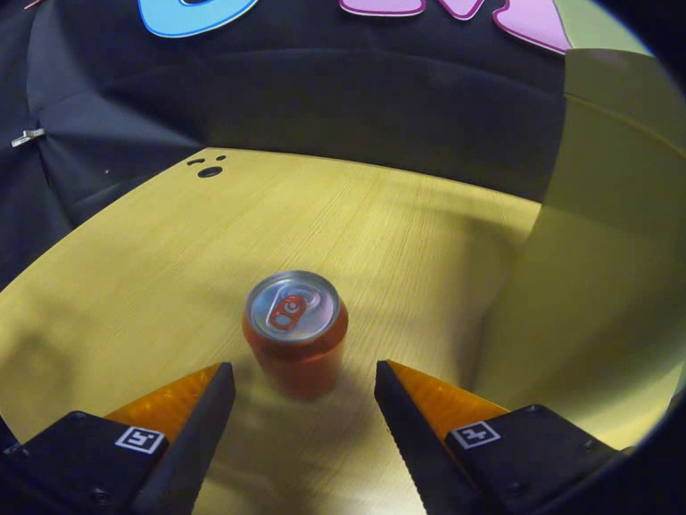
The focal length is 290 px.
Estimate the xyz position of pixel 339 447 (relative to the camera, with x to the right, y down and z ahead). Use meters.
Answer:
(0.005, 0.164, 0.173)

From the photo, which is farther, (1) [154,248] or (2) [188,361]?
(1) [154,248]

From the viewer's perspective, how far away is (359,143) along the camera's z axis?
0.49 meters

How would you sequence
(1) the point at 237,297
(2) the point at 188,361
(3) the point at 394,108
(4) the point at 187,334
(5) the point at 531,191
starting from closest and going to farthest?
1. (2) the point at 188,361
2. (4) the point at 187,334
3. (1) the point at 237,297
4. (3) the point at 394,108
5. (5) the point at 531,191

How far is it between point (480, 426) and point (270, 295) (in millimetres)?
125

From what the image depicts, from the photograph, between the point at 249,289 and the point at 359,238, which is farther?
the point at 359,238

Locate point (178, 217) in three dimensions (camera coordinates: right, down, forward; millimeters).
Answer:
(-263, -73, 405)

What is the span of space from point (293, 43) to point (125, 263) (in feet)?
1.49

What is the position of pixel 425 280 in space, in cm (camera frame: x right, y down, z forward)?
(9.4, 3.0, 31.7)

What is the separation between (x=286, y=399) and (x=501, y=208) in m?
0.47

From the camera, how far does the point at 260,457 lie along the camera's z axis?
0.16 metres

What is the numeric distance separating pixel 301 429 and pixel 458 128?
49.1 cm

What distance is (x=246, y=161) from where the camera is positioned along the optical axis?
0.57 metres

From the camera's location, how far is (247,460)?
0.515ft

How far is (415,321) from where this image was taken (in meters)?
0.27

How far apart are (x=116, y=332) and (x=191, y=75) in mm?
539

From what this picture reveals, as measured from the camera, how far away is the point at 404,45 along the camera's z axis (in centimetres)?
28.6

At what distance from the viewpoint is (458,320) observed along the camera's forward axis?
0.901ft

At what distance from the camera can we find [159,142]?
57.3 centimetres

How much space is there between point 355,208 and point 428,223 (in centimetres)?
11.2

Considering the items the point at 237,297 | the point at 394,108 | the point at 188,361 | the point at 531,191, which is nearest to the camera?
the point at 188,361

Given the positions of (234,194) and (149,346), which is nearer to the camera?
(149,346)

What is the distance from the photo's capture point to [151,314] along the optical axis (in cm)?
25.8
